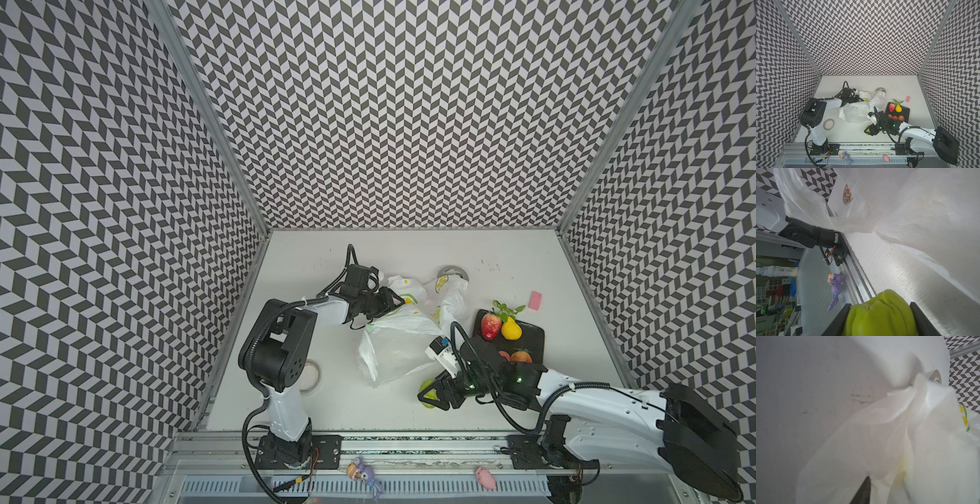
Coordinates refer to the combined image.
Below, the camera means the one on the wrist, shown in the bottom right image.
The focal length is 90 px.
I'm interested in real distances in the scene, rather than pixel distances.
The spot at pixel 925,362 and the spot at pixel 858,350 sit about 27 centimeters from each other.
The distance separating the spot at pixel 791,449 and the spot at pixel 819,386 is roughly 6 centimeters.
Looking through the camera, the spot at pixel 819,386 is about 10 centimeters away.
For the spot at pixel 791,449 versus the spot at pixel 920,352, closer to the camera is the spot at pixel 791,449.
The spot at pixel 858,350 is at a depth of 13 centimeters.
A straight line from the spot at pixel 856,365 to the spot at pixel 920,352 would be 24 centimeters long.
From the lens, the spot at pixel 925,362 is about 29 centimeters away.
